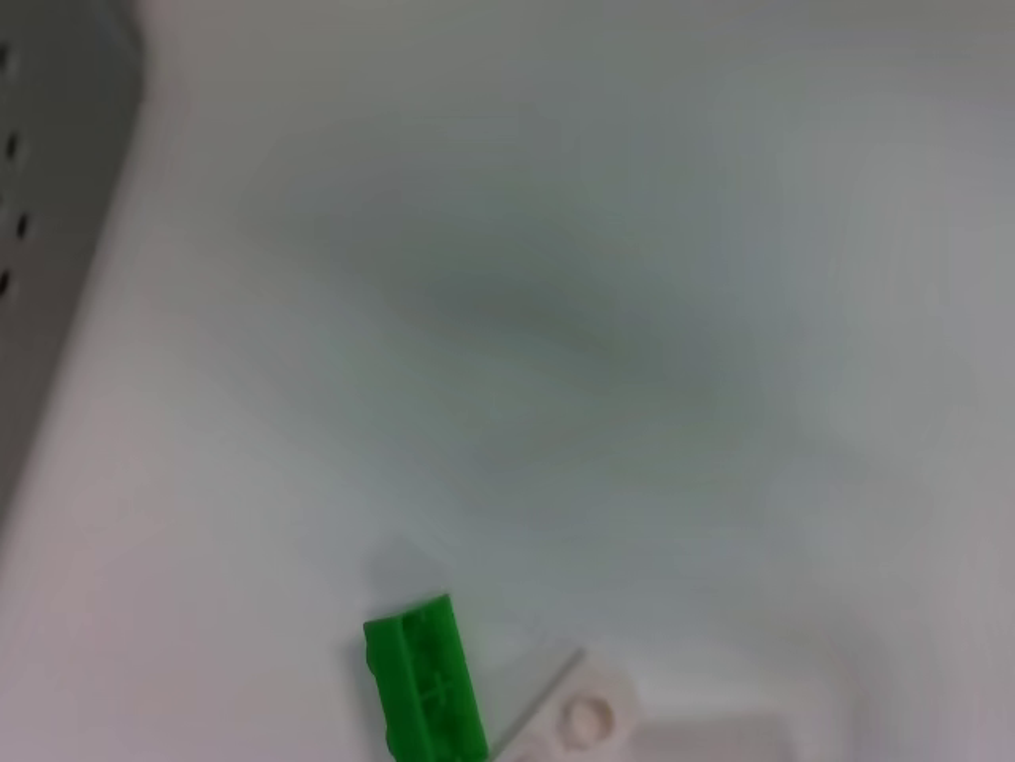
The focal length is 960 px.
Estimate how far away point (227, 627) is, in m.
0.19
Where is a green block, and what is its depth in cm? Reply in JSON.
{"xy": [425, 681], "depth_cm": 17.9}
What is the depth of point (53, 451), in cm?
19.7
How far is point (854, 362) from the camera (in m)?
0.20
